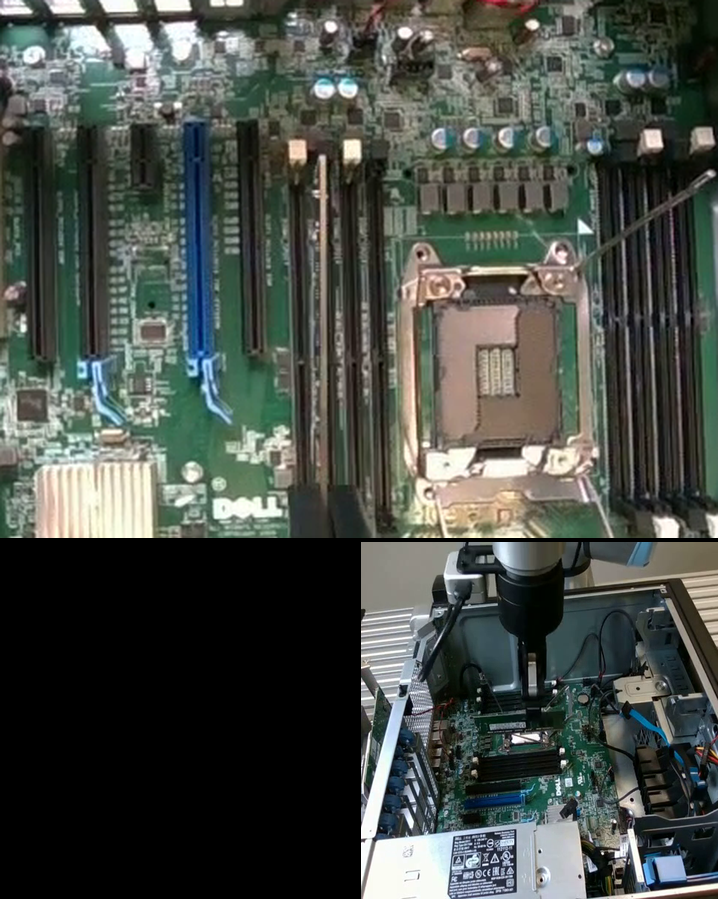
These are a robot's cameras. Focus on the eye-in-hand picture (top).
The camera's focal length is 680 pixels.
Input: Ignore everything else; how wide is the empty processor socket at (492,376)?
Options: 32.3 centimetres | 7.6 centimetres | 15.7 centimetres
Output: 7.6 centimetres
